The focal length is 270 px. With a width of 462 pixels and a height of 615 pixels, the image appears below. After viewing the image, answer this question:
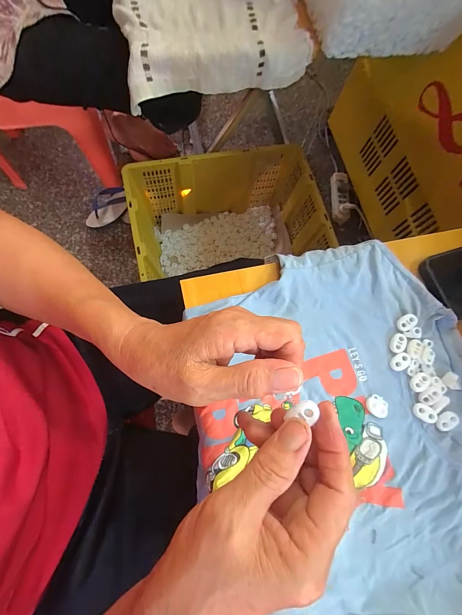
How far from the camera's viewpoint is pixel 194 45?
17.54 inches

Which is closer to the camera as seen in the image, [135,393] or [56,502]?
[56,502]

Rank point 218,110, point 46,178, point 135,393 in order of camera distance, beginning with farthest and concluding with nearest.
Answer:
point 218,110, point 46,178, point 135,393

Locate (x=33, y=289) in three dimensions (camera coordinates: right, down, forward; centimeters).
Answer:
(-16.9, -1.6, 23.3)

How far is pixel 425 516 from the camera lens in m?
0.26

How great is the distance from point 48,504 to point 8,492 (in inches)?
1.94

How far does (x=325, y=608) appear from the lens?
231 mm

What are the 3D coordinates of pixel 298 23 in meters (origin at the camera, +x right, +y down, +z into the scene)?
(0.119, -0.497, 0.475)

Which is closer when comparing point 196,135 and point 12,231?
point 12,231

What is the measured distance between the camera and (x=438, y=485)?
26.6 cm

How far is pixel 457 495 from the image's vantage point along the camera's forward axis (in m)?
0.26

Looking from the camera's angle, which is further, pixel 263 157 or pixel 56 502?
pixel 263 157

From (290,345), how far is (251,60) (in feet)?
1.76

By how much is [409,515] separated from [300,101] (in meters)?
1.34

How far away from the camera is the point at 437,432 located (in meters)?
0.28

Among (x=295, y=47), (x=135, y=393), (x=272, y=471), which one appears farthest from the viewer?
(x=295, y=47)

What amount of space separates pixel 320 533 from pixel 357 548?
0.563 feet

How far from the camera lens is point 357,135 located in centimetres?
91.4

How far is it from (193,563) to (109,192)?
97.4 centimetres

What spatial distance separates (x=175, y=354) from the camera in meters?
0.17

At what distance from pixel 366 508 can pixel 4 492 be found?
31.6cm

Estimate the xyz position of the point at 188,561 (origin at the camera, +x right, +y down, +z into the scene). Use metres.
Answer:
(-0.021, 0.127, 0.136)

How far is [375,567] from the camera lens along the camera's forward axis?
0.24 meters
